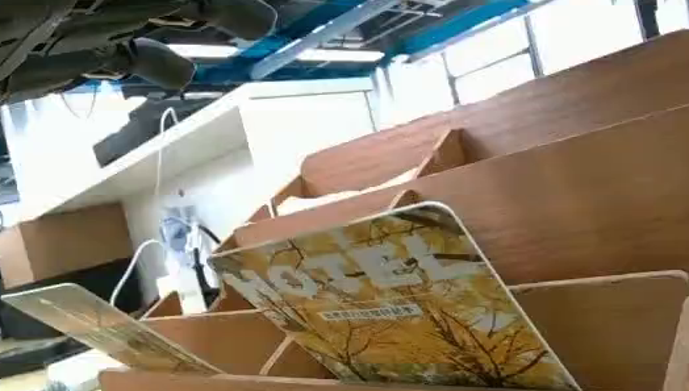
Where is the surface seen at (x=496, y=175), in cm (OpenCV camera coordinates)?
(4.7, -0.6, 18.6)

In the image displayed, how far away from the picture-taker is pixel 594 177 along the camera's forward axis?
0.564 feet

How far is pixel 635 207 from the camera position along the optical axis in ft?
0.55

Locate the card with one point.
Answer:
(397,303)

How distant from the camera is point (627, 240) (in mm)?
170

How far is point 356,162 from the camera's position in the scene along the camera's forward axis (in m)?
0.27

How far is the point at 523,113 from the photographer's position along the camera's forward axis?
0.732 feet

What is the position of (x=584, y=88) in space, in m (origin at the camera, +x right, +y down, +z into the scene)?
(0.082, -0.036, 0.209)

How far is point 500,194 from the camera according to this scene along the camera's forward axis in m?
0.19

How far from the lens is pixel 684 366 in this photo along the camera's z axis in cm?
9.0

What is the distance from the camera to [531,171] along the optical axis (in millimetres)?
180
